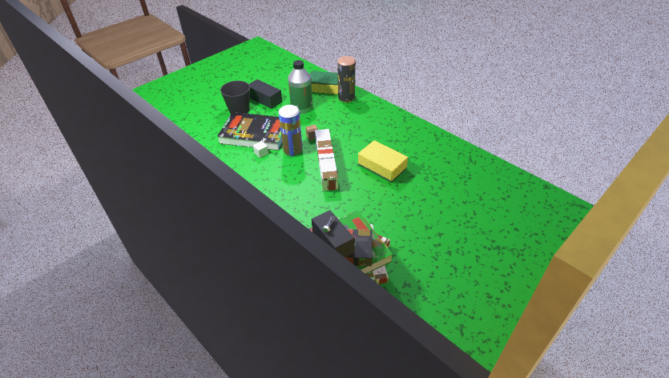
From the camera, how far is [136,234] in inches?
52.75

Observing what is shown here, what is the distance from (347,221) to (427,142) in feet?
1.375

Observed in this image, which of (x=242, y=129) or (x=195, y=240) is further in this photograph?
(x=242, y=129)

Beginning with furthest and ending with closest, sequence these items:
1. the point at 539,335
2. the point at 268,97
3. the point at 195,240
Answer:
the point at 268,97 → the point at 195,240 → the point at 539,335

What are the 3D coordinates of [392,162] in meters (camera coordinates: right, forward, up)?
(0.145, 1.130, 0.068)

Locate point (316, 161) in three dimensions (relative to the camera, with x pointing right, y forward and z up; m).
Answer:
(-0.047, 1.199, 0.074)

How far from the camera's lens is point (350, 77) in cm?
133.2

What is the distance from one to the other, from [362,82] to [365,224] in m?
2.026

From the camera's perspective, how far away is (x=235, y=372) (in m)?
1.326

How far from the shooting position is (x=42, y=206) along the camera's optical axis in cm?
210.2

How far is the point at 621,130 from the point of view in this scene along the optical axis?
244.2 centimetres

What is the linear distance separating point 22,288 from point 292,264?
1.766 meters

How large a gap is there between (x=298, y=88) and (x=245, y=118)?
0.177 m

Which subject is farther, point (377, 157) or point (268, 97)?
point (268, 97)

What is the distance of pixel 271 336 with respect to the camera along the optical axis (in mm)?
769

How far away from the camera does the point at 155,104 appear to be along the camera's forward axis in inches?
55.36

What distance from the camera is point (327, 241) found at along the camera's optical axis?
2.762 ft
